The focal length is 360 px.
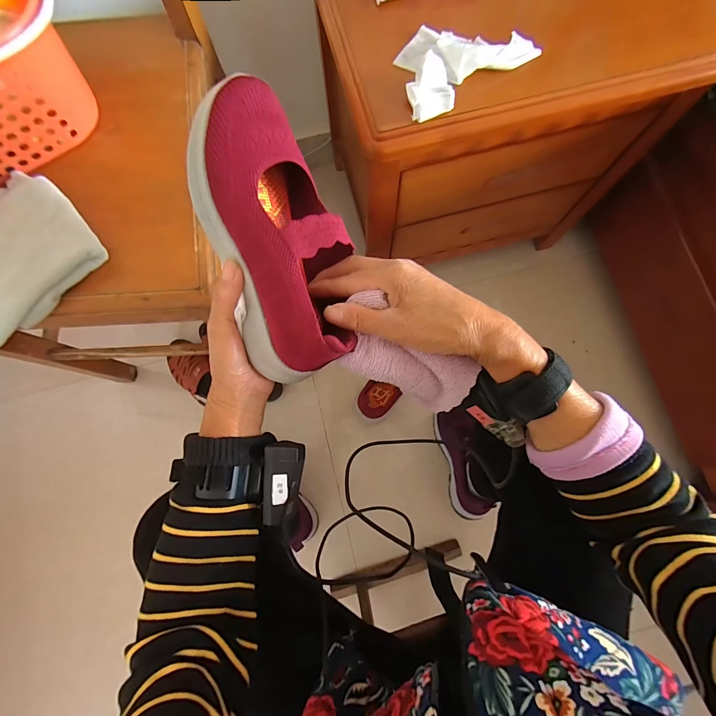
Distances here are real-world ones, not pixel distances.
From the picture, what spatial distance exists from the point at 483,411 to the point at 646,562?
0.457 ft

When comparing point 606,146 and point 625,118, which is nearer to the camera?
point 625,118

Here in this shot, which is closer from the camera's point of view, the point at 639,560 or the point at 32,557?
the point at 639,560

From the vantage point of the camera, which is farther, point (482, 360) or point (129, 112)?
point (129, 112)

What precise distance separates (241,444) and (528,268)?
82.9 centimetres

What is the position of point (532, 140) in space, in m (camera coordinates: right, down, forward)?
(0.233, -0.291, 0.481)

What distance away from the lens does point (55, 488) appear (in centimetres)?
75.5

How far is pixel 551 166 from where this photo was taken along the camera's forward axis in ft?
1.814

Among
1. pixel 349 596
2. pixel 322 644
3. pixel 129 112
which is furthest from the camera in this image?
pixel 349 596

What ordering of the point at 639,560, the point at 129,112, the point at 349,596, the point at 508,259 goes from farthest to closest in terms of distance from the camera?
the point at 508,259 → the point at 349,596 → the point at 129,112 → the point at 639,560

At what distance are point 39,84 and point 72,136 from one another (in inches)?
2.30

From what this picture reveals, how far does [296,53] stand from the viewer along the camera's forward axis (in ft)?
2.300

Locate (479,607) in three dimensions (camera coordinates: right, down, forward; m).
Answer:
(0.092, 0.189, 0.272)

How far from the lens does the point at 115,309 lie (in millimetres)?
398

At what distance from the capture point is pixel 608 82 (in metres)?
0.416

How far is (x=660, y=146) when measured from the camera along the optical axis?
611mm

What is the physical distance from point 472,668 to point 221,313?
0.973 ft

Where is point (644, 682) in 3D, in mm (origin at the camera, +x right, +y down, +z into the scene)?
(244, 276, 306)

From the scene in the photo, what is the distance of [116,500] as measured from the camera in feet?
2.609

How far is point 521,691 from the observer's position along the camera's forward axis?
0.199 meters

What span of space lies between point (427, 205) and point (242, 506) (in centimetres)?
49.5

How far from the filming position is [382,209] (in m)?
0.531

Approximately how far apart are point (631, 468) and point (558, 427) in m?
0.052
